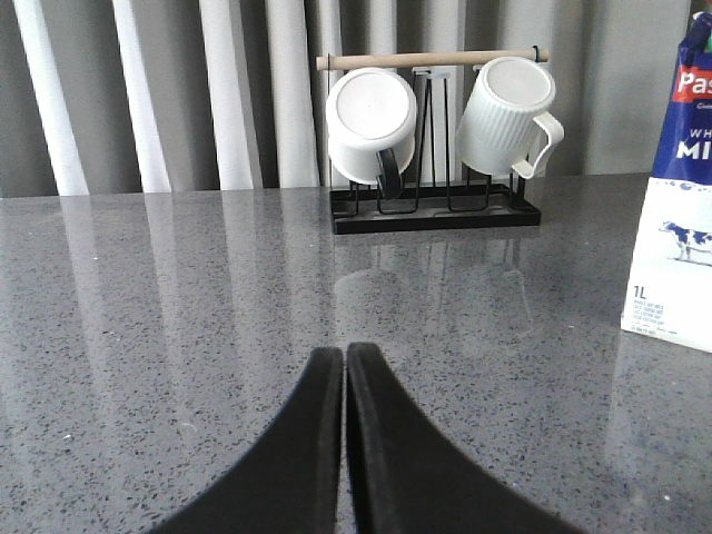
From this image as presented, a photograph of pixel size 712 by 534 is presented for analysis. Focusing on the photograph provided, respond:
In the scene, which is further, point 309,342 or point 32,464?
point 309,342

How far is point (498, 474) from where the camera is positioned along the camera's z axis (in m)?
0.261

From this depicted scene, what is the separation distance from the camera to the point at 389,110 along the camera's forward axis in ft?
1.696

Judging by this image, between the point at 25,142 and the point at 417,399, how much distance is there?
0.725 meters

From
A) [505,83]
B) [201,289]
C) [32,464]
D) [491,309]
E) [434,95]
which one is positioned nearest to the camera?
[32,464]

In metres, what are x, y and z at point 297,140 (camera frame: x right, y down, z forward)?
(-0.083, -0.143, 0.766)

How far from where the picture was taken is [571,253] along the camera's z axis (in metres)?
0.520

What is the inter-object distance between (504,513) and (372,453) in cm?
1.9

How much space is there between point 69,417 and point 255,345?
0.117m

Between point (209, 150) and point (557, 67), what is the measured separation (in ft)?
1.649

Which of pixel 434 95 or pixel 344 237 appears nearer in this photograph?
pixel 344 237

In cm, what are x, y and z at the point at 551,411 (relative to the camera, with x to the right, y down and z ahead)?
(10.8, 9.3, 30.3)

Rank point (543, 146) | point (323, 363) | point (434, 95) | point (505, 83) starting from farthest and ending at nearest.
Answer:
point (434, 95) → point (543, 146) → point (505, 83) → point (323, 363)

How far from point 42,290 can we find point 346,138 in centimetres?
29.9

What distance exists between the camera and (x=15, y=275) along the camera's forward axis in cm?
51.0

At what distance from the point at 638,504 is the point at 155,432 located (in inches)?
9.39

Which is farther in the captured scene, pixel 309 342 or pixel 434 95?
pixel 434 95

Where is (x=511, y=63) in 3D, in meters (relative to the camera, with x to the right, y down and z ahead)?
(0.156, -0.180, 0.552)

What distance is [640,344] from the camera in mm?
363

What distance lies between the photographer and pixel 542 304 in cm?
42.3

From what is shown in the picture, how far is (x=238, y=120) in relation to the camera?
75.1 centimetres

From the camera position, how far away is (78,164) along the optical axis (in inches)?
29.83

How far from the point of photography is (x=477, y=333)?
38.4cm
